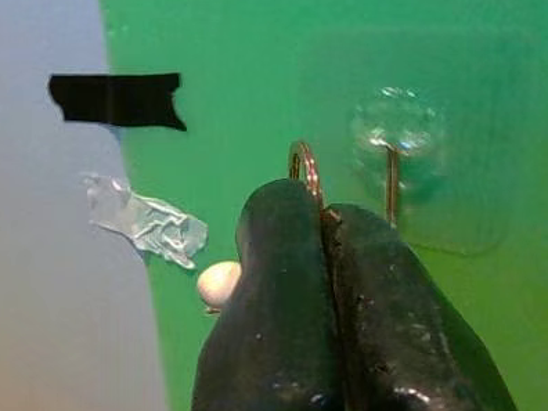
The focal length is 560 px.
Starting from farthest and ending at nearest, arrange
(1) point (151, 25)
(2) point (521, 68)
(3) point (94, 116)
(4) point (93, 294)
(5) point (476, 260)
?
(4) point (93, 294) > (3) point (94, 116) > (1) point (151, 25) > (5) point (476, 260) > (2) point (521, 68)

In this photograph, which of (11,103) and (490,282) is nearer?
(490,282)

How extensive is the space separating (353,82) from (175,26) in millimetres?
61

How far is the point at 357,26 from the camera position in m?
0.140

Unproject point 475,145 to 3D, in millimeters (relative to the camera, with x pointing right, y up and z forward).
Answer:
(49, 15, 137)

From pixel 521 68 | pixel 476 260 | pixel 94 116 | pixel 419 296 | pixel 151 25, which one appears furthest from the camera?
pixel 94 116

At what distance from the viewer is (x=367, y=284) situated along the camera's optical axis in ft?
0.228

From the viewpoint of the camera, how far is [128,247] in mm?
231

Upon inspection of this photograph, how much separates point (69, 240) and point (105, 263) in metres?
0.023

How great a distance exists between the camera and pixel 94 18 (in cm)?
18.9

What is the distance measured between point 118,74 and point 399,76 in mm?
101

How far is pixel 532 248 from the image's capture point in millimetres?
139

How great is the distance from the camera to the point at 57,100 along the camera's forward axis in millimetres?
218

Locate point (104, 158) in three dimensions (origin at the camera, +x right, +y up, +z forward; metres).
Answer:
(-0.065, 0.018, 0.216)

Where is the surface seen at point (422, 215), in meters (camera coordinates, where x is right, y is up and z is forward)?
(0.040, -0.003, 0.151)

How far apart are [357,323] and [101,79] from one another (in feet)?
0.532

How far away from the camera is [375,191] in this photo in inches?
6.09

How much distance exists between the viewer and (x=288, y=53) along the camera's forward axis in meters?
0.153

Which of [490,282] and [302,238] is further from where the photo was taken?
[490,282]

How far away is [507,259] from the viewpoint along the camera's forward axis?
14.4cm

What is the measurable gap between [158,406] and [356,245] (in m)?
0.220

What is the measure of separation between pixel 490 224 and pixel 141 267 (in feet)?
0.467

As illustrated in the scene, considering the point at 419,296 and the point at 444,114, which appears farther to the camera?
the point at 444,114
